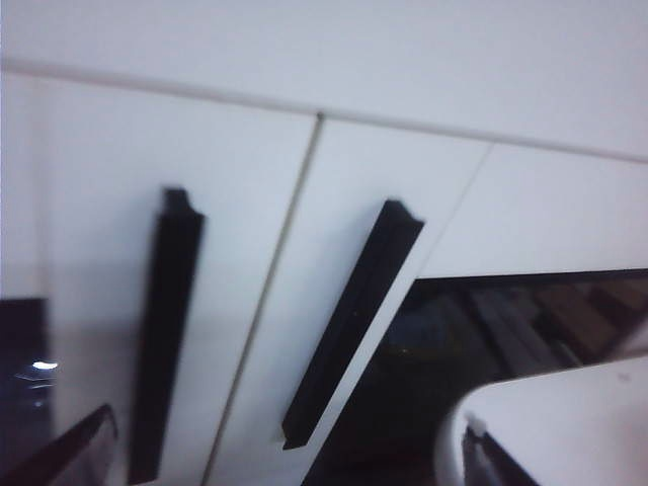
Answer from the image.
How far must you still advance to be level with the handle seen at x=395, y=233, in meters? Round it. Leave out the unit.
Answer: 0.08
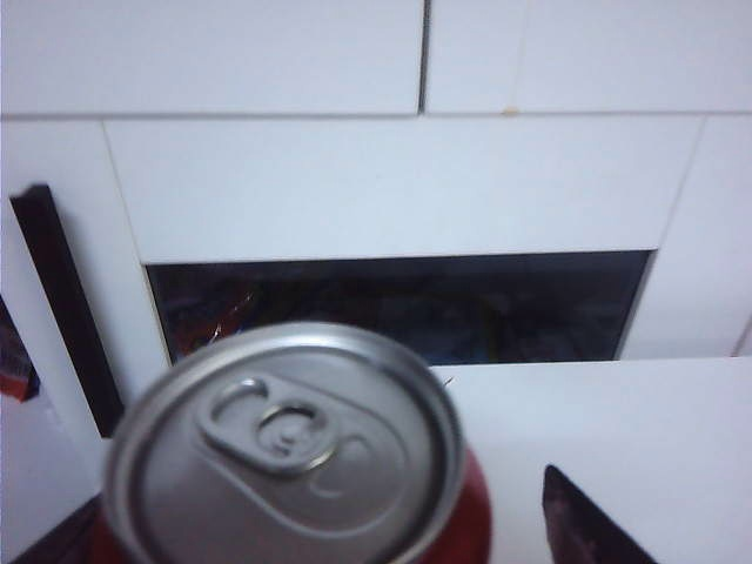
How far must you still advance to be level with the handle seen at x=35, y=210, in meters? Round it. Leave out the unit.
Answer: 0.14
